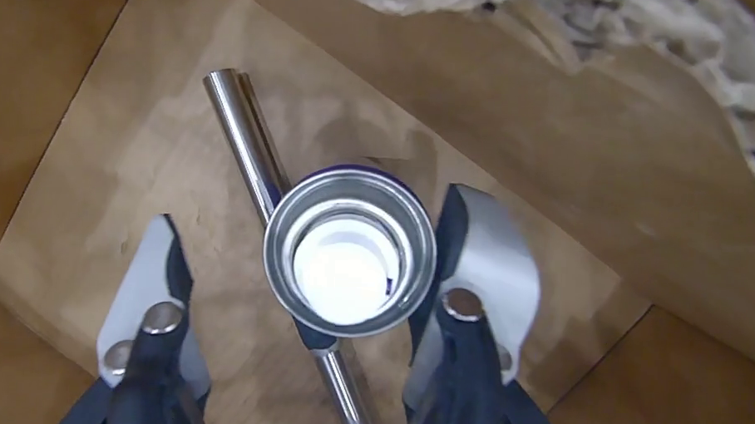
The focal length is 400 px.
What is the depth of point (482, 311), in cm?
8.2
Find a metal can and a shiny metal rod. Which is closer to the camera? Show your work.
Metal can: pixel (347, 253), depth ≈ 8.8 cm
Shiny metal rod: pixel (229, 91), depth ≈ 17.8 cm
Depths: 8.8 < 17.8
Closer to the camera: metal can
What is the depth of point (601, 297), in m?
0.191
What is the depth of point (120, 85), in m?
0.196
